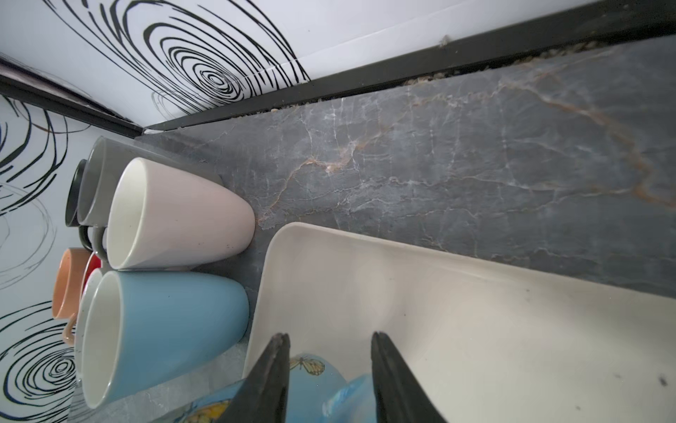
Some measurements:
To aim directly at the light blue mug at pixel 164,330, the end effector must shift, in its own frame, down.
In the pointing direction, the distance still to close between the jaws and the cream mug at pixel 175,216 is 9.3cm.
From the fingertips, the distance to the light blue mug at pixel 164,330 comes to 13.6cm.
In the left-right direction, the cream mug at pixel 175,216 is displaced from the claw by 11.2cm to the left.
